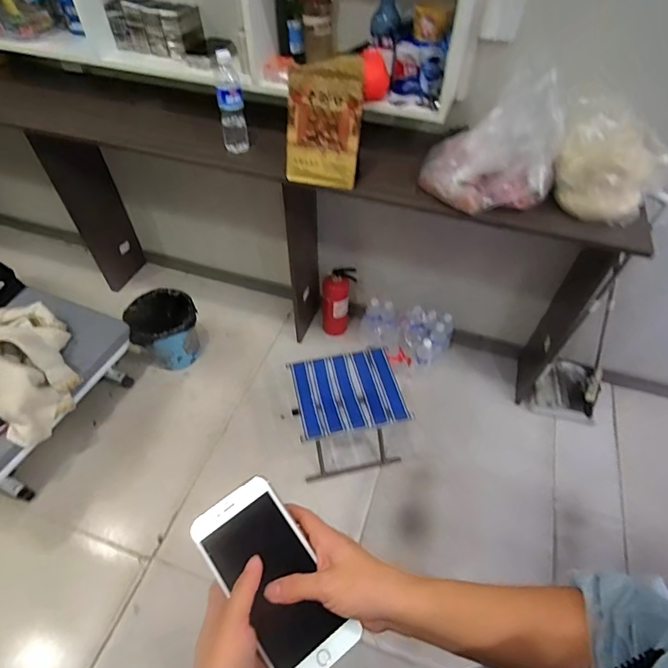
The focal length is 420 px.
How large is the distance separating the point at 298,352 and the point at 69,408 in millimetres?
853

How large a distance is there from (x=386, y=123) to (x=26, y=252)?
188.0cm

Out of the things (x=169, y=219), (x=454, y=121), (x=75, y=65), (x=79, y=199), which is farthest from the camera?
(x=169, y=219)

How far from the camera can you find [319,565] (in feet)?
1.12

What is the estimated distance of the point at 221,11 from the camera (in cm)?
119.2

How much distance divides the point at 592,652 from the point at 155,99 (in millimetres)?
1640

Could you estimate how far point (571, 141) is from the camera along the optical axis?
0.92 m

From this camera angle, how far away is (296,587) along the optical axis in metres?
0.33

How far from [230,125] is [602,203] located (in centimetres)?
91.6

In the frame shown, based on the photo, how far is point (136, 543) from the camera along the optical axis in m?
1.30

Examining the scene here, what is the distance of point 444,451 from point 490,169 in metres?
0.98

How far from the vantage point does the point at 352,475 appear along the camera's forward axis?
1.44 metres

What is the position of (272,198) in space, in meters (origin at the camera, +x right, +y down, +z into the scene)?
(-0.215, -0.477, 1.530)

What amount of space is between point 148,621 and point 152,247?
148.2cm

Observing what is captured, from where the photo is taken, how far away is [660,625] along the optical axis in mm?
271

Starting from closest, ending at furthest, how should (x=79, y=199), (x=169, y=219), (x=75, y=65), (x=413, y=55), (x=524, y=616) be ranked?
(x=524, y=616) < (x=413, y=55) < (x=75, y=65) < (x=79, y=199) < (x=169, y=219)

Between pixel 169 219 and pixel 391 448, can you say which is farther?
pixel 169 219

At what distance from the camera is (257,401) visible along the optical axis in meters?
1.66

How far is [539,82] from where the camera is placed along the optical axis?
31.88 inches

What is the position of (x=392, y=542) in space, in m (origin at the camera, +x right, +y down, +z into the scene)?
(0.193, 0.686, 1.360)

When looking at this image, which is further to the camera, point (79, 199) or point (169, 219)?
point (169, 219)

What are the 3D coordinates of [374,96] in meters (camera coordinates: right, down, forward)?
(0.104, -0.592, 1.092)
